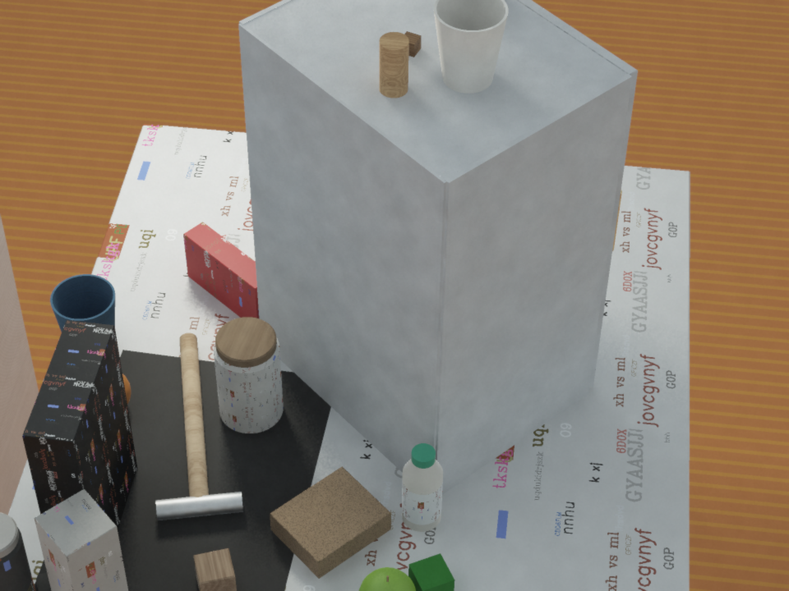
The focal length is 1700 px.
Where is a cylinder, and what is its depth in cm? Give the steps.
Pixel: (394, 65)
Opposite edges: (394, 32), (394, 98)
Size in pixels = 98 − 32 = 66 px
Physical size ≈ 7.5 cm
Depth = focal length × physical size ÷ size in pixels = 1700 × 7.5 ÷ 66 = 193.2 cm
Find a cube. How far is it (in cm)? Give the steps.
Pixel: (214, 571)
Opposite edges: (197, 576), (232, 569)
Size in pixels = √((232 − 197)² + (576 − 569)²) = 36 px
Physical size ≈ 4.4 cm
Depth = focal length × physical size ÷ size in pixels = 1700 × 4.4 ÷ 36 = 207.8 cm
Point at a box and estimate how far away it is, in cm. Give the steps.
Pixel: (330, 522)
Opposite edges: (290, 548), (370, 493)
Size in pixels = √((370 − 290)² + (548 − 493)²) = 97 px
Physical size ≈ 12.4 cm
Depth = focal length × physical size ÷ size in pixels = 1700 × 12.4 ÷ 97 = 217.3 cm
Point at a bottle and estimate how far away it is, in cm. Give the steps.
Pixel: (422, 489)
Opposite edges: (402, 487), (442, 487)
Size in pixels = 442 − 402 = 40 px
Physical size ≈ 5.1 cm
Depth = focal length × physical size ÷ size in pixels = 1700 × 5.1 ÷ 40 = 216.8 cm
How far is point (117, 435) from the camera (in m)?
2.13
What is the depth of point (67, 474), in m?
1.98
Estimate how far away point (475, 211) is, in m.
1.90
